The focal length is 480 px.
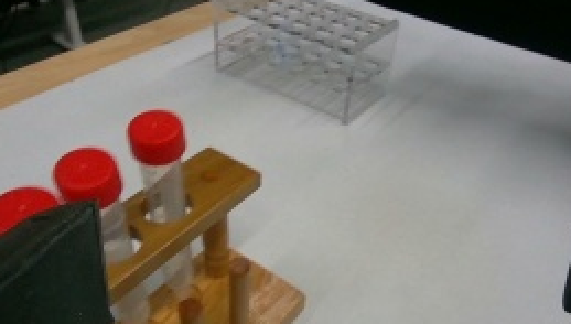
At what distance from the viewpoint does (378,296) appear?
28.4cm

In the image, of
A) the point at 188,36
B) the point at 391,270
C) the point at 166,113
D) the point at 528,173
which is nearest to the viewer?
the point at 166,113

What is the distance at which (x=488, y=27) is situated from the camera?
101.1cm

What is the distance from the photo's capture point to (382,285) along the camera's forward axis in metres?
0.290

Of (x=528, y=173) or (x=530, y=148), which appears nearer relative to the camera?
(x=528, y=173)

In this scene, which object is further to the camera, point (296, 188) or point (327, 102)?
point (327, 102)

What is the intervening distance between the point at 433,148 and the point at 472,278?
142mm

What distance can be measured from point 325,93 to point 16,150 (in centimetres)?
26.8

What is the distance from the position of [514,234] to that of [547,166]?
9.9cm

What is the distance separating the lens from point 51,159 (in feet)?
1.215

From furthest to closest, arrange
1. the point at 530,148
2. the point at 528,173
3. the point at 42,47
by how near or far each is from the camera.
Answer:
the point at 42,47 → the point at 530,148 → the point at 528,173

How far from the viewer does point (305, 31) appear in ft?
1.381

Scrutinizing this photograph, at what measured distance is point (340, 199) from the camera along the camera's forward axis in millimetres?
353

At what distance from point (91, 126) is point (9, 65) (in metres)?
1.580

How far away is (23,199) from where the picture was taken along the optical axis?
5.61 inches

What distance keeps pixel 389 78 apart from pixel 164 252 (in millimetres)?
374

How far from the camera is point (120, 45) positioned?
22.86 inches

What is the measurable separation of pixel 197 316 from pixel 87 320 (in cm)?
11.2

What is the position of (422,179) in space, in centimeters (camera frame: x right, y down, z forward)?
(10.7, 1.4, 37.5)

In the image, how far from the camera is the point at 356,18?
1.496 ft

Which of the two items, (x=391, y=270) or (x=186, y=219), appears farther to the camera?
(x=391, y=270)

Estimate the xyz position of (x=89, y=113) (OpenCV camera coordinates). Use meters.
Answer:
(-0.171, -0.042, 0.425)

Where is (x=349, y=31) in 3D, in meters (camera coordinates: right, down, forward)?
(0.056, -0.112, 0.425)
